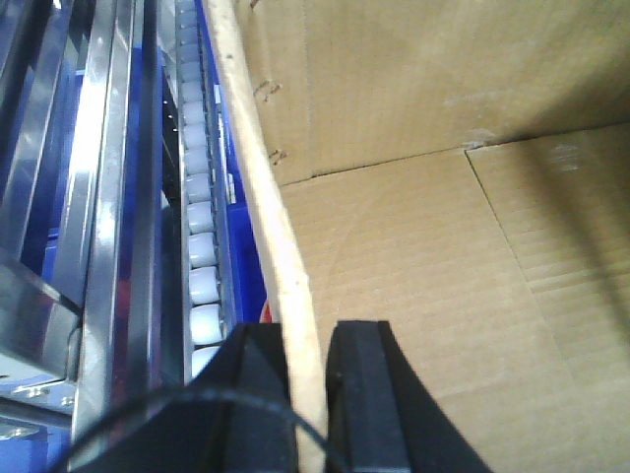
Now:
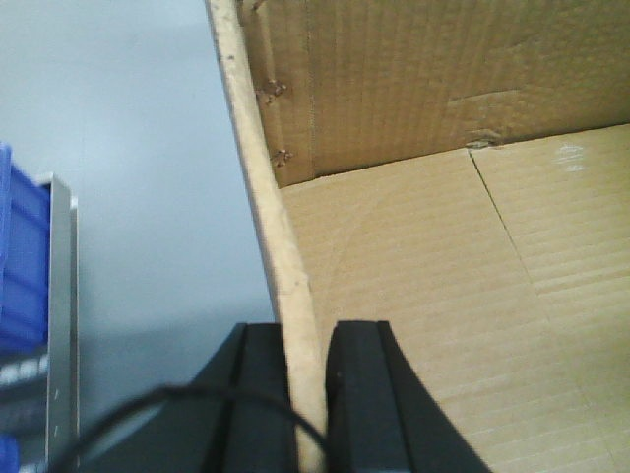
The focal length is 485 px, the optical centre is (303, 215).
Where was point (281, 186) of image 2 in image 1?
[279, 185]
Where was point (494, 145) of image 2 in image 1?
[490, 144]
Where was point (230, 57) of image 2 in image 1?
[229, 56]
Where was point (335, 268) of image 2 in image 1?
[331, 267]
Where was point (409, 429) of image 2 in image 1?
on the gripper
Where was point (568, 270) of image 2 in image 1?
[563, 269]
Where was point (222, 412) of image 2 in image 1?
on the gripper
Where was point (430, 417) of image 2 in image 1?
on the gripper
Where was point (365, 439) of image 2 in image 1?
on the gripper
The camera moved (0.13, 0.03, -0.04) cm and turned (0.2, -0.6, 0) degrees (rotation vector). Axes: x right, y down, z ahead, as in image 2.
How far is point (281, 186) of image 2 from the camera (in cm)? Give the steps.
Same point in image 1: (279, 185)
Lens distortion: small
With the camera's turn undone = (279, 185) rotated by (-0.2, 0.6, 0) degrees = (284, 187)
Disparity in x = 284 - 281 = 3 px, too small to triangulate
Depth ~ 33.4 cm
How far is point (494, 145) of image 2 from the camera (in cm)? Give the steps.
Same point in image 1: (490, 144)
Lens distortion: small
With the camera's turn undone = (490, 144) rotated by (-0.2, 0.6, 0) degrees = (496, 145)
Disparity in x = 496 - 494 = 2 px, too small to triangulate
Depth ~ 33.4 cm
